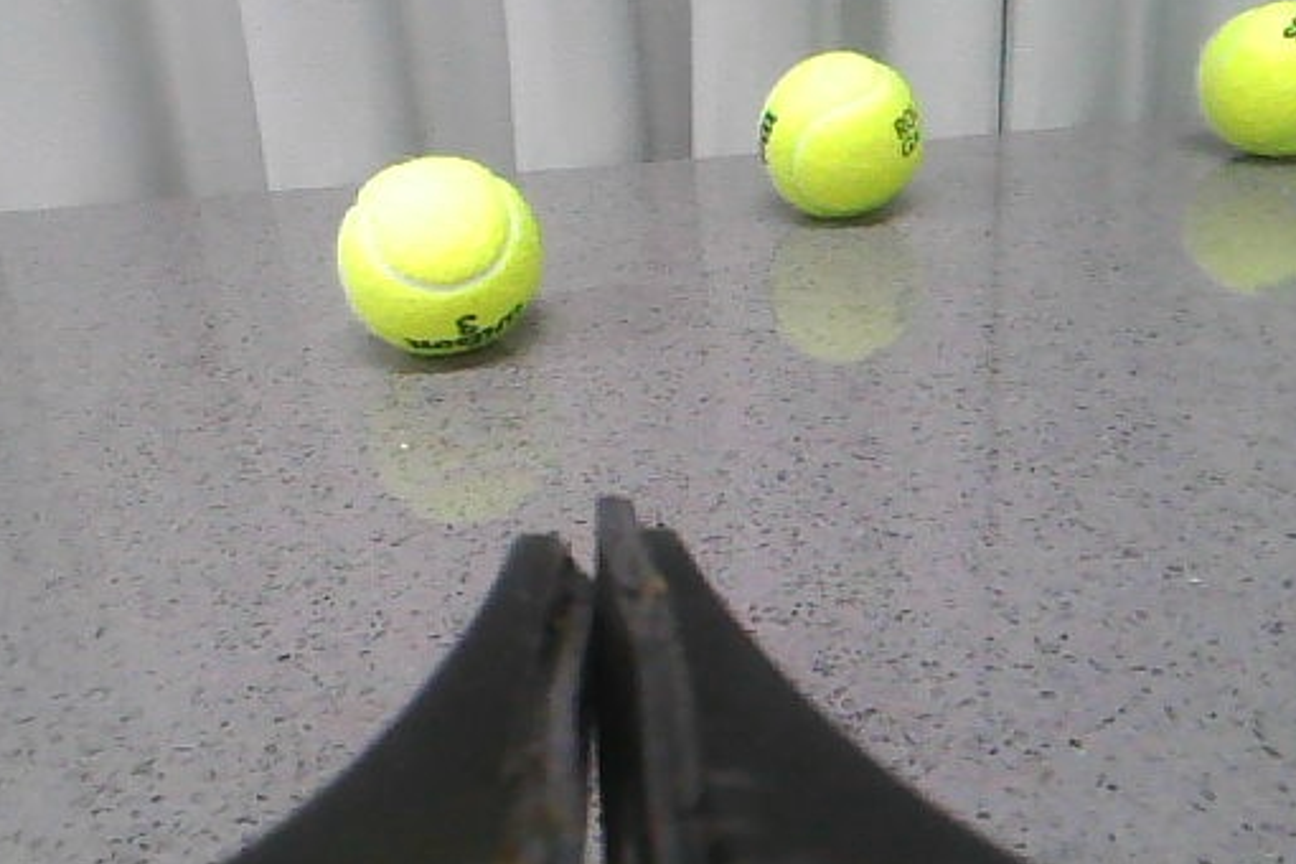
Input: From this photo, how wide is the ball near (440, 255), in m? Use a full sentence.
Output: To fit around the ball near (440, 255), the fingers should spread 0.068m.
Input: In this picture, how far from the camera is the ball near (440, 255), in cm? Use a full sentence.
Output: Looking through the camera, the ball near (440, 255) is about 39.6cm away.
